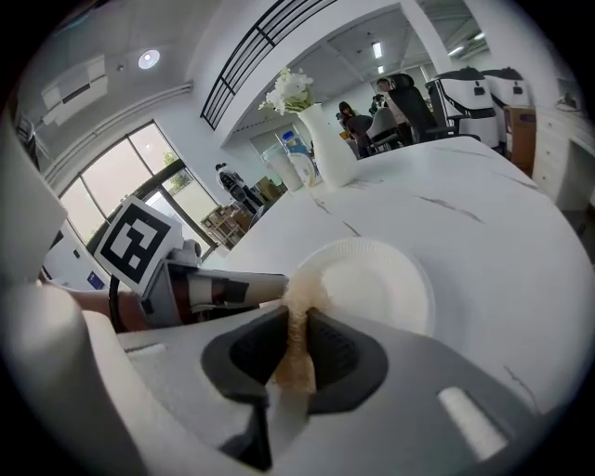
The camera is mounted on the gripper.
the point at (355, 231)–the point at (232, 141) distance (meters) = 5.292
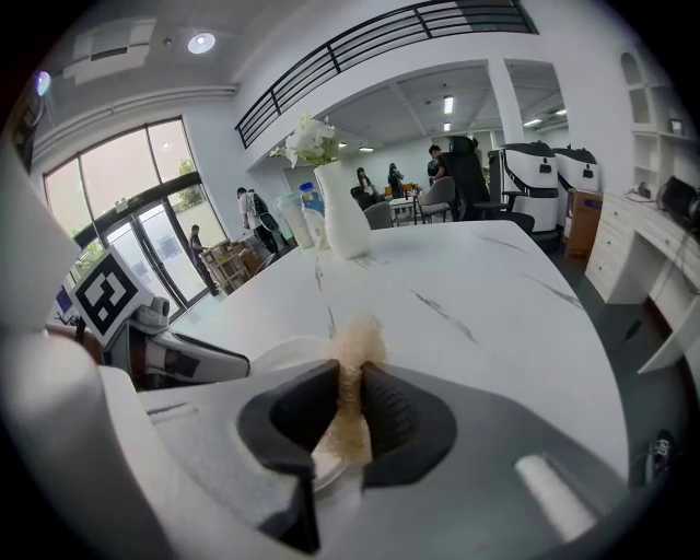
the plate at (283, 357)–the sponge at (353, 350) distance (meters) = 0.118
